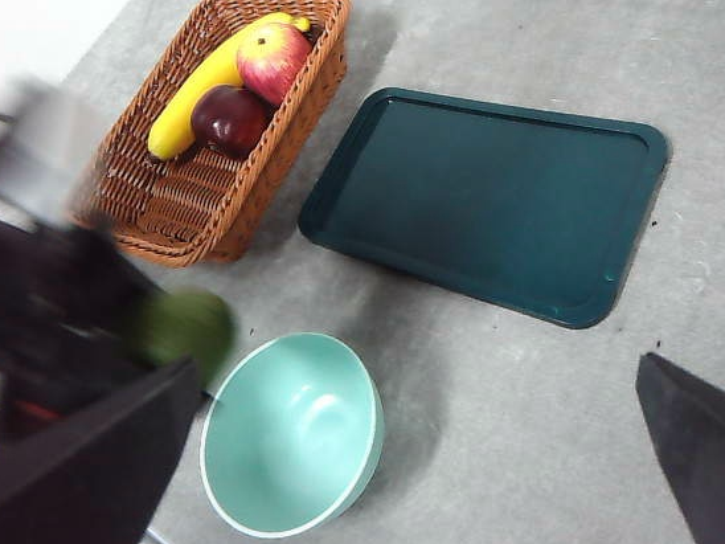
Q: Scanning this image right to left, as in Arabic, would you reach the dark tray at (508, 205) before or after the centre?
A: Before.
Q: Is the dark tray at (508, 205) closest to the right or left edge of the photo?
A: Right.
